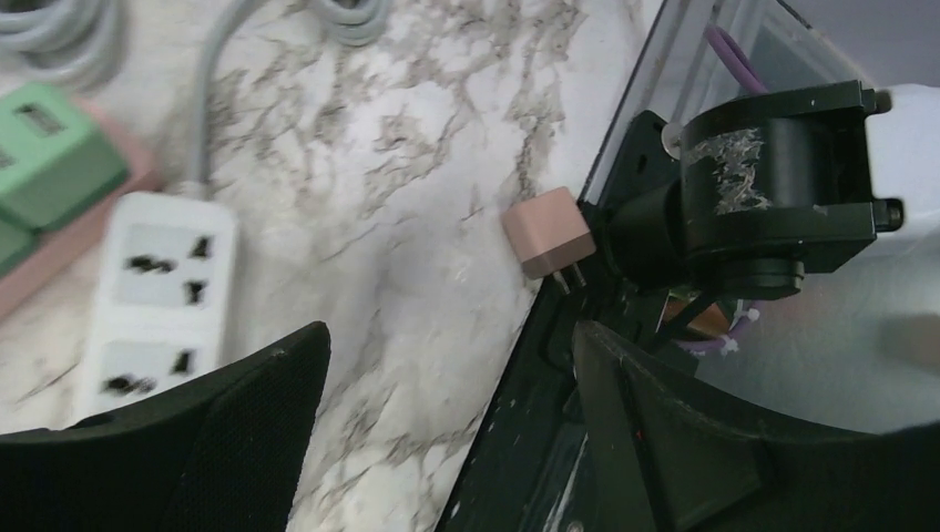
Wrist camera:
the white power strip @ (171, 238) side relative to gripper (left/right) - left
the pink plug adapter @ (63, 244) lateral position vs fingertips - left 0.163 m
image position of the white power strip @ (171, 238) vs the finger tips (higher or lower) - higher
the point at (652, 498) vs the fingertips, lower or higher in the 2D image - lower
